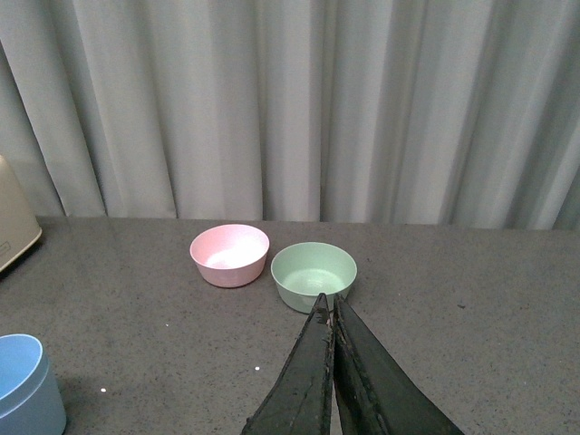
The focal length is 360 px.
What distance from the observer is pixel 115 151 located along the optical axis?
0.648 m

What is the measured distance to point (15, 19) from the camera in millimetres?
530

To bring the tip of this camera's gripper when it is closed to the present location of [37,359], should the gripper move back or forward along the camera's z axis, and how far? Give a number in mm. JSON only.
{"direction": "forward", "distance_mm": 242}

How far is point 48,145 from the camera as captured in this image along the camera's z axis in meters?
0.640

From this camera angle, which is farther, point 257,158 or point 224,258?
point 257,158

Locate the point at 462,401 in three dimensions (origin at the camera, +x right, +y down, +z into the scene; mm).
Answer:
(183, 191, 379)

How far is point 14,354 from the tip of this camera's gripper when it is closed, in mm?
377

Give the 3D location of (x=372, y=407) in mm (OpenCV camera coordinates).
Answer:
(14, 32, 62)

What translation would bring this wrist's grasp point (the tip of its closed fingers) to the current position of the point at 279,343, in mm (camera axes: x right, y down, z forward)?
(-21, 130, 349)

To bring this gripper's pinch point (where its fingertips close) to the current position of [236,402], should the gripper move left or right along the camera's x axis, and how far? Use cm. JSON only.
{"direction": "left", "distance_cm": 6.4}

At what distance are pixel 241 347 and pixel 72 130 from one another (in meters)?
0.494

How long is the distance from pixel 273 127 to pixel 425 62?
279mm

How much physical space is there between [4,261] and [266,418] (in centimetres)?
68.1

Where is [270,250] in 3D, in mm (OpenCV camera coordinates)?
(-35, 50, 634)

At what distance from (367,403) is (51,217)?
2.780 feet

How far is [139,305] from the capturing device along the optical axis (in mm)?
511

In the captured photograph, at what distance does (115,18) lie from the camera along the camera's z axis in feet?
1.755

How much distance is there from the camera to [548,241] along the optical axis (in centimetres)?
65.5

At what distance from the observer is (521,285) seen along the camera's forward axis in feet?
1.796

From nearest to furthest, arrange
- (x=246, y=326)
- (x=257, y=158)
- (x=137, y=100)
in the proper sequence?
1. (x=246, y=326)
2. (x=137, y=100)
3. (x=257, y=158)

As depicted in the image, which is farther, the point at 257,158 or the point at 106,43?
the point at 257,158

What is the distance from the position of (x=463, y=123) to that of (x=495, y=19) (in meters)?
0.159

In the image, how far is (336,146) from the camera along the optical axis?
67.6 cm

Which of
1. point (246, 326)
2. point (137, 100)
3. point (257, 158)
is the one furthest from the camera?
point (257, 158)

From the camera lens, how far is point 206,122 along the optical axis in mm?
628

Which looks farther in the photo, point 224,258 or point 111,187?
point 111,187

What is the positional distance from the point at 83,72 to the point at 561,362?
0.801 meters
